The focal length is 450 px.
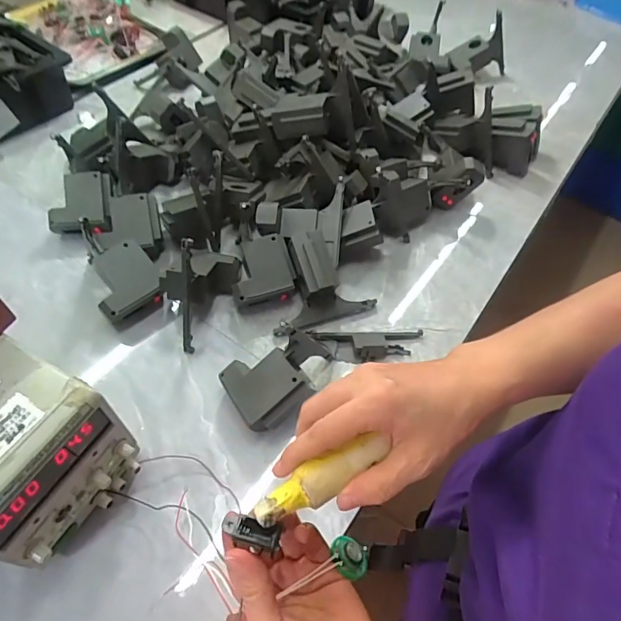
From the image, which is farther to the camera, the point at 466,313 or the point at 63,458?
the point at 466,313

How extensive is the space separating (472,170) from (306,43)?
442 mm

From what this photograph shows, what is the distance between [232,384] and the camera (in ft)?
1.55

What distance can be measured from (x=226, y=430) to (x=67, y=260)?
344 millimetres

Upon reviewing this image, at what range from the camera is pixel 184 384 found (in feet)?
1.70

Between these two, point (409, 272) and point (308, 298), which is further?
point (409, 272)

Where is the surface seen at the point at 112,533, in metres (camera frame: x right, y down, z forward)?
(-0.187, 0.211, 0.425)

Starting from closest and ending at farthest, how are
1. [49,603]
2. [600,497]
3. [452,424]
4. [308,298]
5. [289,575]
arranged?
1. [600,497]
2. [452,424]
3. [289,575]
4. [49,603]
5. [308,298]

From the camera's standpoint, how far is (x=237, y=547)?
26.0cm

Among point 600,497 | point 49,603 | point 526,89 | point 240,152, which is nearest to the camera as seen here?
point 600,497

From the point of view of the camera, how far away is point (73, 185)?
0.62 metres

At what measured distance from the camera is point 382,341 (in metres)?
0.55

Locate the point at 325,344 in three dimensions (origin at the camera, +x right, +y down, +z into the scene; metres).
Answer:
(0.018, 0.042, 0.552)

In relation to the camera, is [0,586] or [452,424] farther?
[0,586]

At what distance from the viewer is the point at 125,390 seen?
509 millimetres

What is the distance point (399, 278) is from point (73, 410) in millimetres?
439

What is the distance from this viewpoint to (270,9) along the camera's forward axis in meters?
0.99

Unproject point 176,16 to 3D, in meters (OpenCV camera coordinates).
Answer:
(-0.369, -0.807, 1.232)

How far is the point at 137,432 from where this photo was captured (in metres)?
0.48

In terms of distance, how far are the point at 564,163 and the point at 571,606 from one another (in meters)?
0.76

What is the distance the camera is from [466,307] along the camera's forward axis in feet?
1.96

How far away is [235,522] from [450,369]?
15.9cm

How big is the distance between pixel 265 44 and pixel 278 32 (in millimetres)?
42
